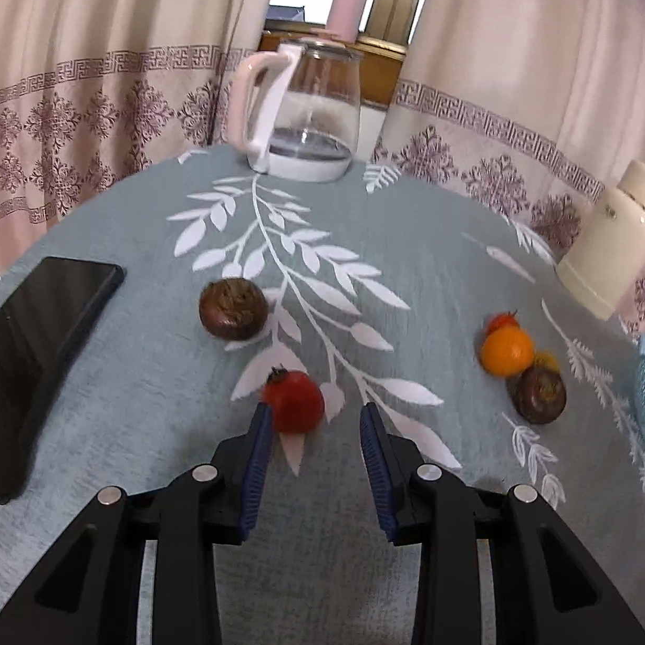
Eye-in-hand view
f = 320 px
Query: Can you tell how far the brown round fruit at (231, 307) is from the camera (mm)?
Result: I'd say 171 mm.
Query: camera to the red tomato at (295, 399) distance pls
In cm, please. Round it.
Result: The camera is 14 cm from the red tomato at (295, 399).
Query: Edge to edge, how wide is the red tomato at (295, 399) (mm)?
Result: roughly 27 mm
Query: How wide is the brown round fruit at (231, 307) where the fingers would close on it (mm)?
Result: I'd estimate 39 mm.
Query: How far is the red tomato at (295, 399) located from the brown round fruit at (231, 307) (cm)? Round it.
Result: That's roughly 7 cm.
